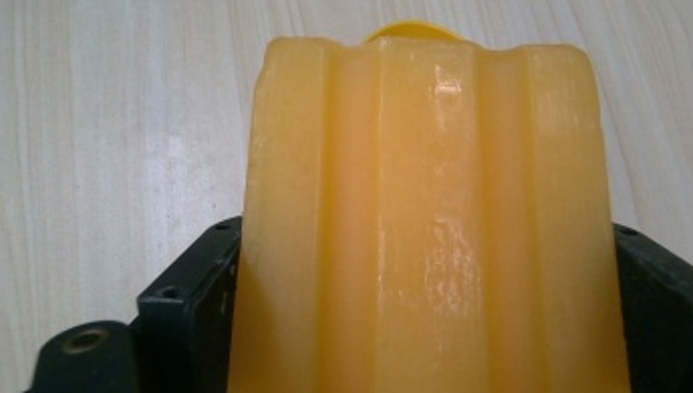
Estimate how far from the lens the ridged yellow-orange block at x=422, y=228 is. Reply in plain English.
Seen from the camera, the ridged yellow-orange block at x=422, y=228 lies at a depth of 7.5cm.
how far the ridged yellow-orange block at x=422, y=228 from the spot at x=373, y=101
Reply in plain English.
Measured point to point, the ridged yellow-orange block at x=422, y=228 and the spot at x=373, y=101 are 2.5cm apart.
depth from camera for the spot at x=373, y=101
Reply in plain English.
In camera coordinates, the spot at x=373, y=101 has a depth of 8.1cm.
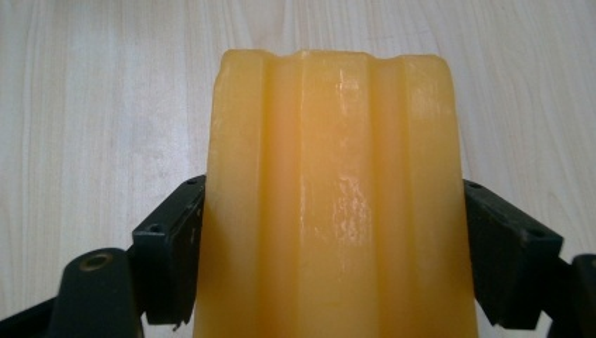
Estimate how far from the lens the spot at x=425, y=193 is. Reply in plain English.
Seen from the camera, the spot at x=425, y=193 lies at a depth of 7.7cm.
how far the spot at x=160, y=209 from the yellow block at x=331, y=204
Reply in plain English.
Measured point to point, the spot at x=160, y=209 and the yellow block at x=331, y=204 are 4.1cm apart.
depth from camera for the spot at x=139, y=97
Reply in plain English.
In camera coordinates, the spot at x=139, y=97 has a depth of 21.1cm.
